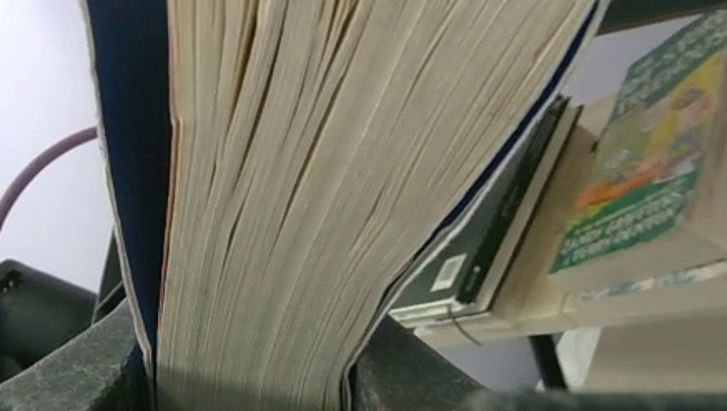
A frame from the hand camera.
(1) Estimate, in the real 3D scene, the distance from the green-covered cartoon book at (644,153) to the cream page block at (313,138). Measure in cm. Round it. Answer in JSON.
Solution: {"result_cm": 45}
(2) Which object has the greater depth, the cream page block at (313,138) or the green-covered cartoon book at (644,153)? Answer in JSON.
Solution: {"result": "green-covered cartoon book"}
(3) please estimate depth for the surface at (228,262)
Measure in cm. Round it. Answer in JSON.
Solution: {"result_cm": 8}
(4) What distance is the surface at (533,208) from the camera at, in cm? Round it. Answer in JSON.
Solution: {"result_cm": 61}
(5) Between the surface at (202,100) and the surface at (629,19), which is nearer the lens? Answer in JSON.
Solution: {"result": "surface at (202,100)"}
(6) distance camera the surface at (398,183)
Measure in cm. Round it. Answer in JSON.
Solution: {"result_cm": 8}
